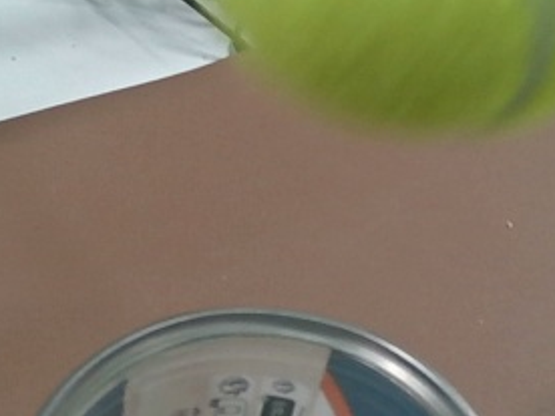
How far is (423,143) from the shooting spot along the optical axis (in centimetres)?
58.8

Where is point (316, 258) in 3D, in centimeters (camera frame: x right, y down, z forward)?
(2.4, 3.1, 46.8)

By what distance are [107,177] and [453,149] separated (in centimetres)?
25.7

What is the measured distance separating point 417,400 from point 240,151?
407 millimetres

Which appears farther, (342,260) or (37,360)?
(342,260)

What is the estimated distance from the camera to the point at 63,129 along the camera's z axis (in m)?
0.529

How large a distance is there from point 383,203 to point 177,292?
0.535ft

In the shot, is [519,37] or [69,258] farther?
[69,258]

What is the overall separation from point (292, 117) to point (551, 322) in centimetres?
24.3

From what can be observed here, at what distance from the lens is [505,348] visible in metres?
0.431

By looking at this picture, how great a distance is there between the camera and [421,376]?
0.481ft

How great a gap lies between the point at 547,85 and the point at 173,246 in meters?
0.338

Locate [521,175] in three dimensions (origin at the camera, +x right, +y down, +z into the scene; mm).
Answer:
(182, -24, 575)

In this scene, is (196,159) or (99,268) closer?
(99,268)

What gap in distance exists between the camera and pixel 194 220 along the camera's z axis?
47.7cm

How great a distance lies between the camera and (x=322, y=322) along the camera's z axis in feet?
0.502

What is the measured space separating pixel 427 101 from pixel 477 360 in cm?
31.2

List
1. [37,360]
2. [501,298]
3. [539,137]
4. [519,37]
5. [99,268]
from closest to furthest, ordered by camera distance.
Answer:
[519,37] → [37,360] → [99,268] → [501,298] → [539,137]

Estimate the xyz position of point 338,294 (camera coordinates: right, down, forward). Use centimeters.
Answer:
(3.5, 5.0, 44.5)

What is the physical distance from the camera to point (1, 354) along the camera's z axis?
0.377 metres

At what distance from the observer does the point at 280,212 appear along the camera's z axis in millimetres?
498

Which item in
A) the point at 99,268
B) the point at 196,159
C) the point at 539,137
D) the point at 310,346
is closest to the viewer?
the point at 310,346

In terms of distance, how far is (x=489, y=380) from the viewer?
1.346ft
